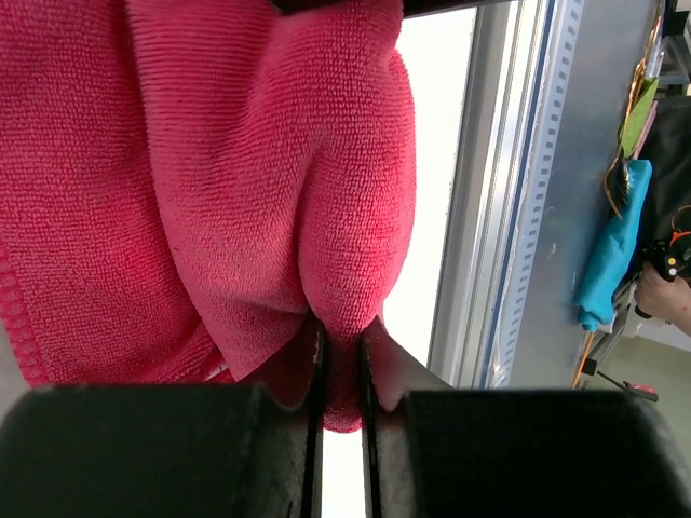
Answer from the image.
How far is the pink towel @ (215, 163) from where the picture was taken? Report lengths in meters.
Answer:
0.11
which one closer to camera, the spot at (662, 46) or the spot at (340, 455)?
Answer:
spot at (340, 455)
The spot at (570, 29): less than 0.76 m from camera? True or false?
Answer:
True.
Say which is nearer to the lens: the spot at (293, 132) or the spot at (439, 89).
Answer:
spot at (293, 132)
